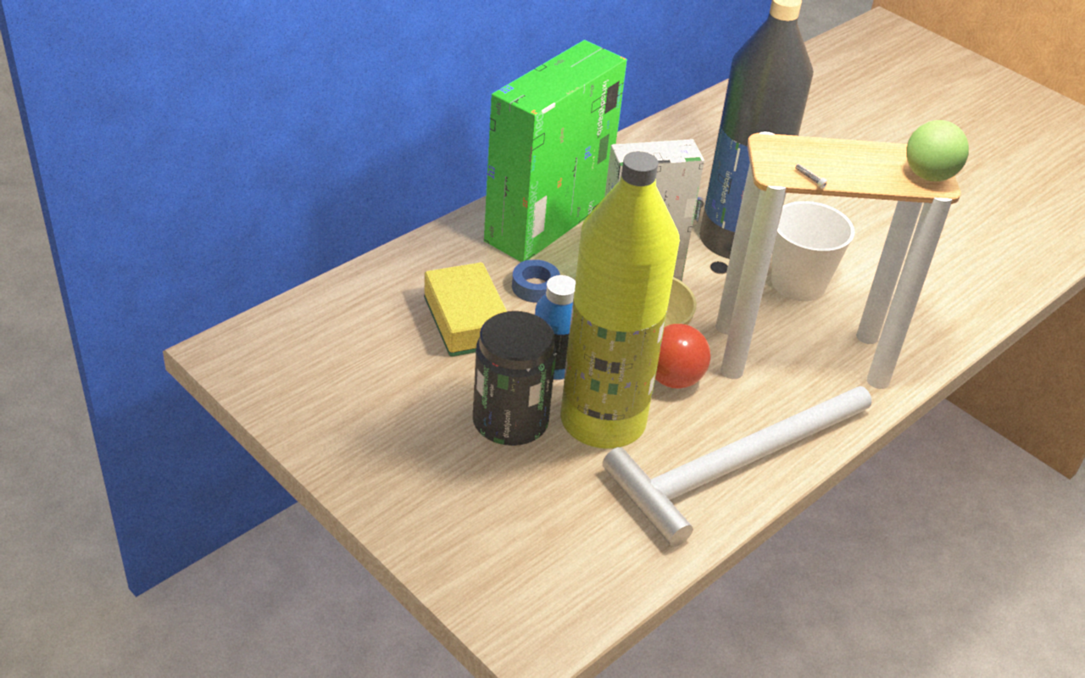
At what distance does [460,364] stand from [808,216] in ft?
1.441

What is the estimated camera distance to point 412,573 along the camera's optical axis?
1161 millimetres

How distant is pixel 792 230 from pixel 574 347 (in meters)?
0.390

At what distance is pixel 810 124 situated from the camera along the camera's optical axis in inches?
69.37

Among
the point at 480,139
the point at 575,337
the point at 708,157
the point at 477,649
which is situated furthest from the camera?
the point at 480,139

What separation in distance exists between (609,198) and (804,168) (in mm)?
211

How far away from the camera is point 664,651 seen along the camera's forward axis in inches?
72.66

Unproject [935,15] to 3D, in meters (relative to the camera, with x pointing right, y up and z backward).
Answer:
(0.590, 0.485, -1.965)

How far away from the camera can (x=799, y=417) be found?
1.306m

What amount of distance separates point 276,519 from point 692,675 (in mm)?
658

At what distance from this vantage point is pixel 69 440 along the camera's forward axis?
6.760 feet

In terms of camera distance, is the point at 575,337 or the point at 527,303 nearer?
the point at 575,337

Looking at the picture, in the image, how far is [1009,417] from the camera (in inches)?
86.14

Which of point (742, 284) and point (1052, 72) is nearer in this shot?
point (742, 284)

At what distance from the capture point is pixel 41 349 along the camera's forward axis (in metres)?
2.207

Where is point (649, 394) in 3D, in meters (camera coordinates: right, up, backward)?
(0.104, -0.054, -1.271)

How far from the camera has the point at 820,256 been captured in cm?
142.4
